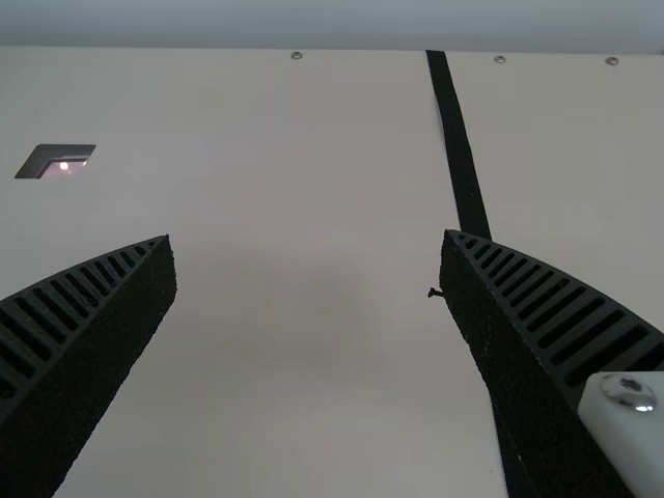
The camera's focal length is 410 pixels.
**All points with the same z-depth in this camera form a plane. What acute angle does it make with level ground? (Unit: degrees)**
37 degrees

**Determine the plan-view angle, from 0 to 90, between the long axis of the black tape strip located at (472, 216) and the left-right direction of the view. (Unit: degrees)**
88 degrees

